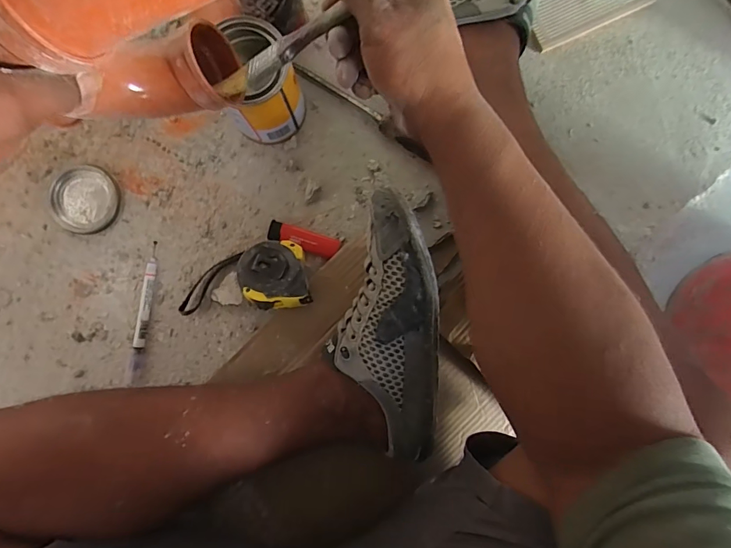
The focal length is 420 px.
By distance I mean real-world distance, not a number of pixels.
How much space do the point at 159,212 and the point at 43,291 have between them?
152 millimetres

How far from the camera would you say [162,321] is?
1.564 feet

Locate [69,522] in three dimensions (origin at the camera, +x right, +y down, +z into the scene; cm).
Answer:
(-20.8, 17.5, 30.4)

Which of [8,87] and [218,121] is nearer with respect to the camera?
[8,87]

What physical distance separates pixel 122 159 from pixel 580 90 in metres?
0.532

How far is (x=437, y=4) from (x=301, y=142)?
260 millimetres

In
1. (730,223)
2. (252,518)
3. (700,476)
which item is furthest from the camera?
(730,223)

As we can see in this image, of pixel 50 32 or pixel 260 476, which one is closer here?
pixel 50 32

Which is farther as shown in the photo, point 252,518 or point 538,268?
point 252,518

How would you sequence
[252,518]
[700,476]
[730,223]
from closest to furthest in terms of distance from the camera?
[700,476] → [252,518] → [730,223]

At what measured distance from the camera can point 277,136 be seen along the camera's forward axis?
0.461 metres

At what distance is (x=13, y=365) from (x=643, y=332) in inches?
23.66

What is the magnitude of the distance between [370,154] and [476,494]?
14.28 inches

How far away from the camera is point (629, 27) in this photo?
1.552 feet

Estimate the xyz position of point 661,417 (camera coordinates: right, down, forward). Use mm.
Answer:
(153, 75, 209)

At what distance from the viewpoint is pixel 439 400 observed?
470 millimetres

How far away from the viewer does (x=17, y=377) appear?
47.7 cm

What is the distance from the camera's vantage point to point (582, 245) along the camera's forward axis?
0.782 ft

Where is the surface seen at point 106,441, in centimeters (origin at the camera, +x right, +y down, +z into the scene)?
(-19.9, 12.9, 33.1)

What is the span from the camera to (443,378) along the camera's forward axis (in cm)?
46.8

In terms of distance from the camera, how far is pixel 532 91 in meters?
0.478

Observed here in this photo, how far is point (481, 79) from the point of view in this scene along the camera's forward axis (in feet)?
1.323

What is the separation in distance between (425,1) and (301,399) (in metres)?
0.335
